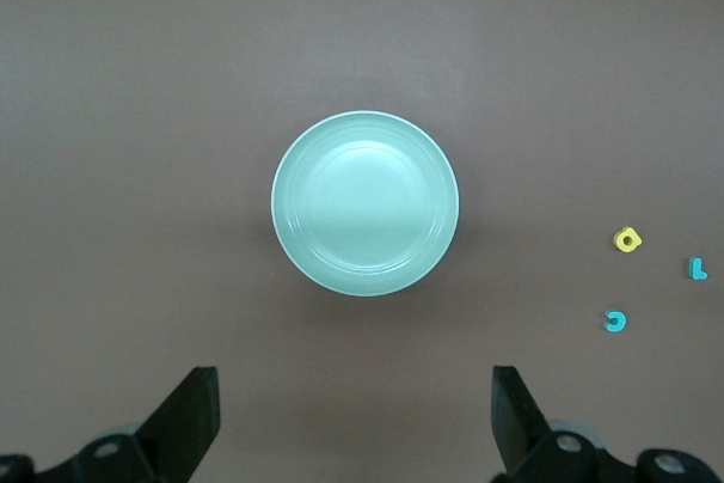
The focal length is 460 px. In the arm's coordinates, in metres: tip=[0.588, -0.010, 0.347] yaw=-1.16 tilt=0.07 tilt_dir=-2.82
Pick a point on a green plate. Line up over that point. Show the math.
Green plate: at (364, 195)
Where the gripper would land: (378, 208)
Offset right in the picture: about -0.014 m
Offset up in the picture: about 0.015 m
Picture right, in the arm's axes = (cos(yaw), sin(yaw)) = (cos(-1.16), sin(-1.16)) = (0.399, -0.917)
Picture up, in the arm's axes = (-sin(yaw), cos(yaw)) = (0.917, 0.399)
Move = offset right * picture right + offset up * picture up = -0.014 * (0.399, -0.917) + 0.015 * (0.917, 0.399) = (0.008, 0.019) m
New position = tip + move = (0.588, -0.010) + (0.008, 0.019) = (0.596, 0.009) m
Distance to move = sqrt(0.008^2 + 0.019^2) = 0.021 m
Already lined up (within 0.02 m)? 0.021 >= 0.02, so no
